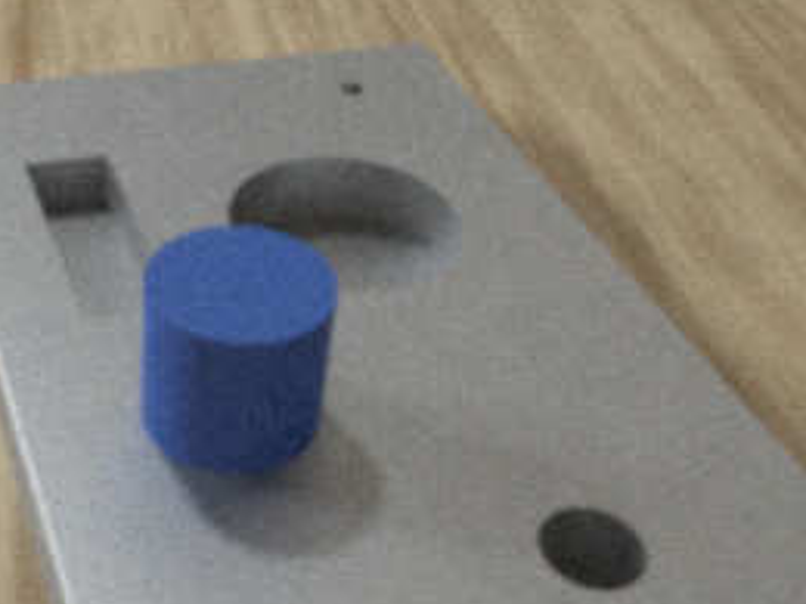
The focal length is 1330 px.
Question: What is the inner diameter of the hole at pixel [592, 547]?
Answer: around 18 mm

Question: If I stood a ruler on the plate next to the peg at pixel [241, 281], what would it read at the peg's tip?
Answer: around 28 mm

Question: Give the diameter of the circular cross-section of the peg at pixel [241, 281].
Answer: around 31 mm

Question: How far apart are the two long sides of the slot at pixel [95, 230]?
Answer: around 18 mm

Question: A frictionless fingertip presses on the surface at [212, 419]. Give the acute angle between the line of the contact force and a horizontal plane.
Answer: around 0 deg

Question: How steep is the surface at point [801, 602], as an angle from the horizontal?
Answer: around 0 deg

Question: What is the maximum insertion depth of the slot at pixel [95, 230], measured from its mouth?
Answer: around 11 mm

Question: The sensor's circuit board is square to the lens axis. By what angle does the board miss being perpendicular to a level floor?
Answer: around 37 deg

